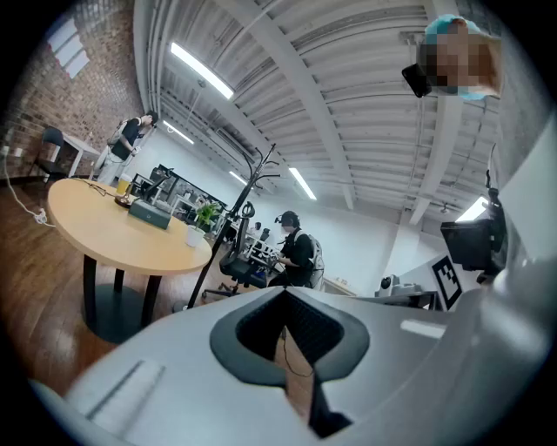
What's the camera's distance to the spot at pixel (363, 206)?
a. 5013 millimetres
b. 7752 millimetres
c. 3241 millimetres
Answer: c
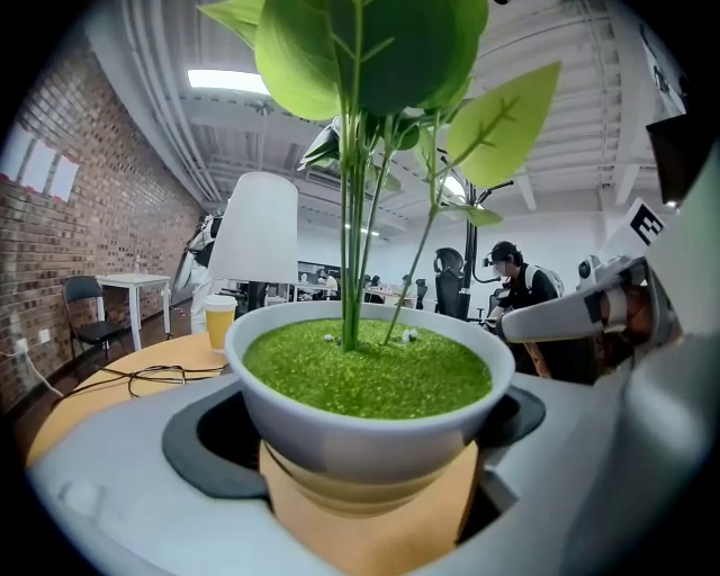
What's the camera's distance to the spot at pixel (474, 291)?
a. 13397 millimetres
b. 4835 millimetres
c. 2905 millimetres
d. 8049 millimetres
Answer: c
